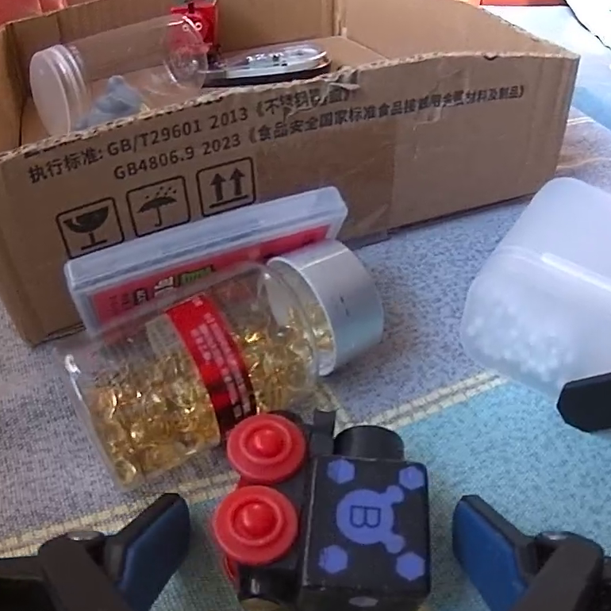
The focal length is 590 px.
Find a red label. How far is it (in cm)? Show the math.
Pixel: (115, 300)
Opposite edges: (94, 309), (300, 230)
Size in pixels = √((300 − 94)² + (309 − 230)²) = 221 px
Physical size ≈ 6.7 cm
Distance from the camera = focal length × physical size ÷ size in pixels = 590 × 6.7 ÷ 221 = 17.9 cm
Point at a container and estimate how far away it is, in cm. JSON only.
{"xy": [569, 300], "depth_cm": 16.6}
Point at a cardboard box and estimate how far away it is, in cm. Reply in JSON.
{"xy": [441, 109], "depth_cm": 20.6}
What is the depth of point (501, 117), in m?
0.22
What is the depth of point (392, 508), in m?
0.13
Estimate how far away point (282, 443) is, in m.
0.14
